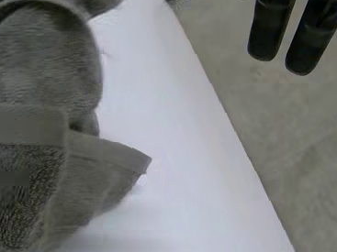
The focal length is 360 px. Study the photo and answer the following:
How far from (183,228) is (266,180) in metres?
0.336

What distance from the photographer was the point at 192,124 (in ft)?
2.020

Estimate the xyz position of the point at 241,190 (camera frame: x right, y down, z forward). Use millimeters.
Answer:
(124, 111, 618)

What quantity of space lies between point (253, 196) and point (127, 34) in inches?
14.14

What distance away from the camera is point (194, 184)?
501 millimetres

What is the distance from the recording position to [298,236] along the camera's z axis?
25.48 inches

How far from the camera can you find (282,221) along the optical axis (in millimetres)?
672

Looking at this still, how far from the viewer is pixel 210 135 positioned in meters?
0.656

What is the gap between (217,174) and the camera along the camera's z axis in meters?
0.580

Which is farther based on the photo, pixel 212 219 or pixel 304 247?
pixel 304 247

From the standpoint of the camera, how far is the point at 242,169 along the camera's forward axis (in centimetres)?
67.6

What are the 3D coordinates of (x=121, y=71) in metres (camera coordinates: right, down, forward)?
(-0.068, -0.079, 0.530)

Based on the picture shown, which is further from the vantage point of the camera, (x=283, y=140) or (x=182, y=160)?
(x=283, y=140)

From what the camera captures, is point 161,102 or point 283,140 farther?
point 283,140

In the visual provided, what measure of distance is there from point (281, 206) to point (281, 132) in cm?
14.7

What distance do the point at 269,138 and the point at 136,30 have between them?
0.337 m

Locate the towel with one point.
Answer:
(6, 185)

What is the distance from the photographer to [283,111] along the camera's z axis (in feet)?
2.411
